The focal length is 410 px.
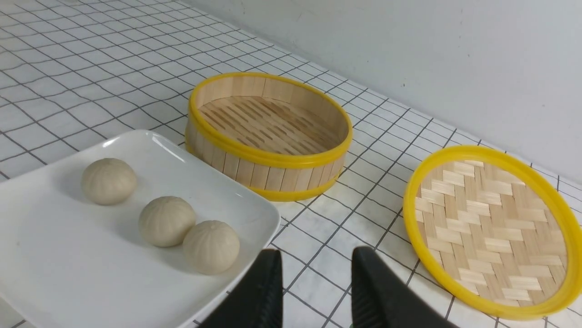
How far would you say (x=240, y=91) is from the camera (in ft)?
2.070

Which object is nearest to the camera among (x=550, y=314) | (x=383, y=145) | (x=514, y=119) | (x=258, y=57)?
(x=550, y=314)

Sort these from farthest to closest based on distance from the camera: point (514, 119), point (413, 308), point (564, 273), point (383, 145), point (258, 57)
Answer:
point (258, 57)
point (514, 119)
point (383, 145)
point (564, 273)
point (413, 308)

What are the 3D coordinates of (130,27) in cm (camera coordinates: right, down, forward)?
(-34.3, -29.1, 84.1)

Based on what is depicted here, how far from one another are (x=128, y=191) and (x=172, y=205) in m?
0.070

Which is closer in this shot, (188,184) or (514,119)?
(188,184)

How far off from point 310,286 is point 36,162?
13.39 inches

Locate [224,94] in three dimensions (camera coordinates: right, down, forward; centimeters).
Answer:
(-11.2, -11.5, 61.4)

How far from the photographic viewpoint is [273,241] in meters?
0.448

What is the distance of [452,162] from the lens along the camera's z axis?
1.748ft

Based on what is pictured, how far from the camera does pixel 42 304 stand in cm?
33.6

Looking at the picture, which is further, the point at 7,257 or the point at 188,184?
the point at 188,184

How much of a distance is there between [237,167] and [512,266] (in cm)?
33.2

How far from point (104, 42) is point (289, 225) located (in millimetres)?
538

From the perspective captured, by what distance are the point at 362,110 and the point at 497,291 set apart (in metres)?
0.415

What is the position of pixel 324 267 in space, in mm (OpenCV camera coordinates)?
(26, 101, 432)

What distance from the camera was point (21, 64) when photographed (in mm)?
636

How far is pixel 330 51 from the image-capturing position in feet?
2.862

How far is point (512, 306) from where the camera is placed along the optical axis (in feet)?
1.399

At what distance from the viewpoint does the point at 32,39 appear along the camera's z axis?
0.711 metres

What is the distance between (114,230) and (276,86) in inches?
13.22

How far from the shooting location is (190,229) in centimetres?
40.9

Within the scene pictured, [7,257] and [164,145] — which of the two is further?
[164,145]
